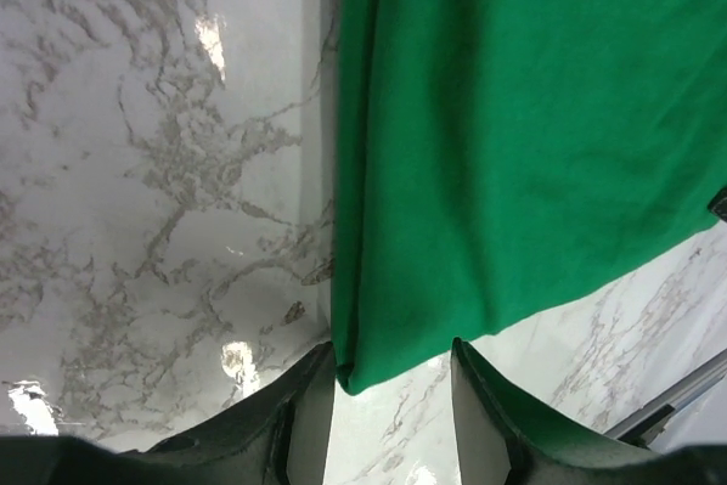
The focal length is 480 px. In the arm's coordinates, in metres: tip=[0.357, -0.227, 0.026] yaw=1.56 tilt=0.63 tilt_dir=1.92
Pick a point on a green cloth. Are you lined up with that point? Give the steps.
Green cloth: pixel (533, 146)
Going straight down, the gripper lands at: (385, 347)
Gap right in the picture ≈ 0.054 m
Gap up in the picture ≈ 0.054 m
Picture right, in the arm's axes = (cos(yaw), sin(yaw)) = (cos(1.56), sin(1.56)) = (0.011, 1.000)
Picture up, in the arm's axes = (-sin(yaw), cos(yaw)) = (-1.000, 0.011)
Move = gap right × picture right + gap up × picture up = 0.054 × (0.011, 1.000) + 0.054 × (-1.000, 0.011) = (-0.053, 0.055) m
Goal = tip + move = (0.357, -0.227) + (-0.053, 0.055) = (0.304, -0.172) m
Distance to move = √((-0.053)² + 0.055²) = 0.076 m
Lined up (within 0.02 m)? 0.076 ≥ 0.02, so no
